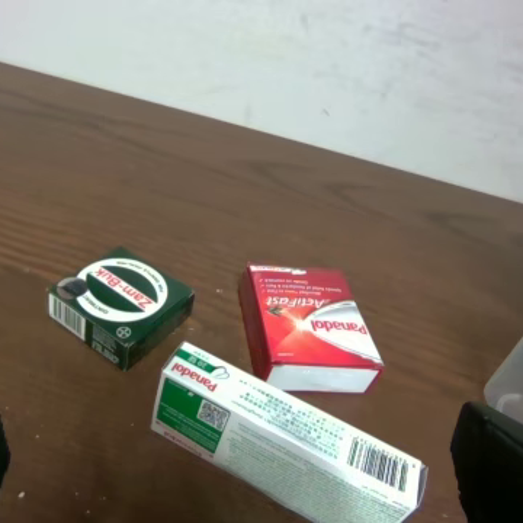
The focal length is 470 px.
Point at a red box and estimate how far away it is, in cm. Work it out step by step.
Pixel: (310, 342)
Endpoints: (246, 326), (368, 330)
Apparent size = sqrt((368 - 246)^2 + (330 - 326)^2) = 122 px
True size ≈ 7.7 cm
Depth = focal length * true size / apparent size = 470 * 7.7 / 122 = 29.7 cm
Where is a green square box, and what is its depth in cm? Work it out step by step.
Pixel: (119, 304)
Endpoints: (79, 272), (165, 336)
Apparent size = sqrt((165 - 79)^2 + (336 - 272)^2) = 107 px
True size ≈ 6.6 cm
Depth = focal length * true size / apparent size = 470 * 6.6 / 107 = 29.0 cm
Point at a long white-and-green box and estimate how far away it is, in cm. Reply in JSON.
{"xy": [320, 465], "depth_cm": 20.0}
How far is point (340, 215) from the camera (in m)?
0.465
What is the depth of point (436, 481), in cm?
25.7
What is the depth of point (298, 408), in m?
0.216
